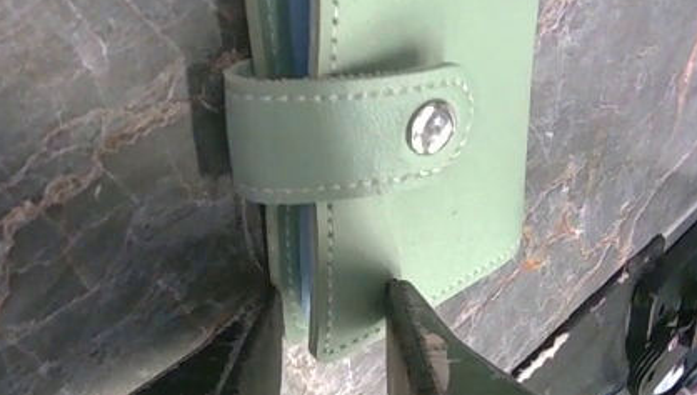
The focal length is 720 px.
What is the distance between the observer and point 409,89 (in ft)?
0.394

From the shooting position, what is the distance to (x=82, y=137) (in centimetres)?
11.1

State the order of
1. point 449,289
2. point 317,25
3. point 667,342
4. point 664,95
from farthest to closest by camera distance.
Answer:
point 667,342
point 664,95
point 449,289
point 317,25

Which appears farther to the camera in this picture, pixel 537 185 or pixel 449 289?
pixel 537 185

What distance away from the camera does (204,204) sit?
0.434 ft

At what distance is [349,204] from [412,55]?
0.096 feet

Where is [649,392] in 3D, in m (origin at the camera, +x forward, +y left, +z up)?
(0.340, -0.142, -0.092)

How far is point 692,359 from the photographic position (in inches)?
14.86

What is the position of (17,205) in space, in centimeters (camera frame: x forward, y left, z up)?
(10.7, 5.0, -0.1)

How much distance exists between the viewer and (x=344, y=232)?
0.134 meters

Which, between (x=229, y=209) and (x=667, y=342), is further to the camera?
(x=667, y=342)

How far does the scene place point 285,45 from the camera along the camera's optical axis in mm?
120

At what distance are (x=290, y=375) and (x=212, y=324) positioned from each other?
30mm

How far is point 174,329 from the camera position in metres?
0.136

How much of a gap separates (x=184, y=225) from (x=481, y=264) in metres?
0.076

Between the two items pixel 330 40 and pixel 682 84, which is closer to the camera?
pixel 330 40

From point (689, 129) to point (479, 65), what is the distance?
0.186 meters

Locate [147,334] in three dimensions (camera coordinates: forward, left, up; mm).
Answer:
(132, 37, -25)

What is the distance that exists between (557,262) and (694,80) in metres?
0.101

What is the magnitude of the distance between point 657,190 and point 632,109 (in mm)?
57

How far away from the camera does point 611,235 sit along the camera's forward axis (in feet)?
0.895

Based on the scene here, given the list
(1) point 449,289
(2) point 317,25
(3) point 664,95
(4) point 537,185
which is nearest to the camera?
(2) point 317,25

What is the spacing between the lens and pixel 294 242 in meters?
0.138
